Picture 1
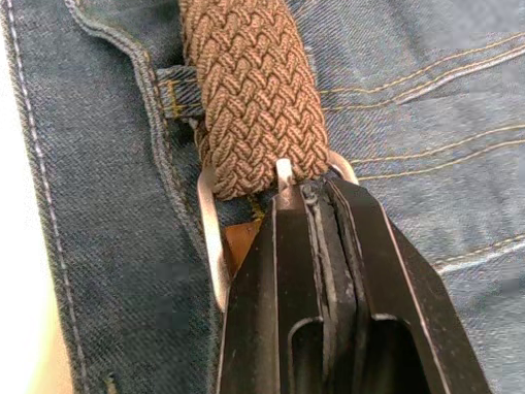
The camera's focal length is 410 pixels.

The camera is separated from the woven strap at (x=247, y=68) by 4 inches.
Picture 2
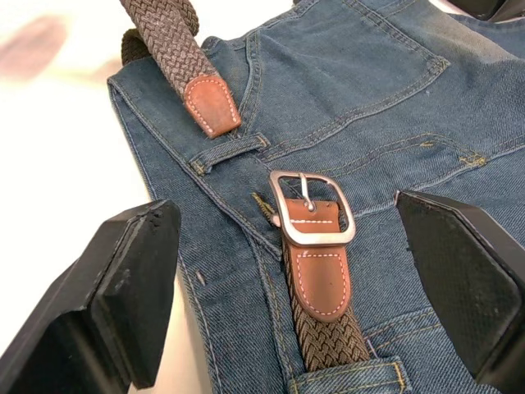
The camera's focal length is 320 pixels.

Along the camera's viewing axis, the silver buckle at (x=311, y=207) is 6 inches out.
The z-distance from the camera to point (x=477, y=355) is 3 inches.
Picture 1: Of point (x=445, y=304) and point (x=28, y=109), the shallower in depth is point (x=445, y=304).
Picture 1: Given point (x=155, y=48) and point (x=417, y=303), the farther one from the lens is point (x=155, y=48).
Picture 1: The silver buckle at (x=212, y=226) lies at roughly 4 inches from the camera.
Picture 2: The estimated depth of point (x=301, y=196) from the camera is 7 inches.
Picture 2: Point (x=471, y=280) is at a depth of 3 inches.
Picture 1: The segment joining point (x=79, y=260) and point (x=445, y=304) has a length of 3 inches.
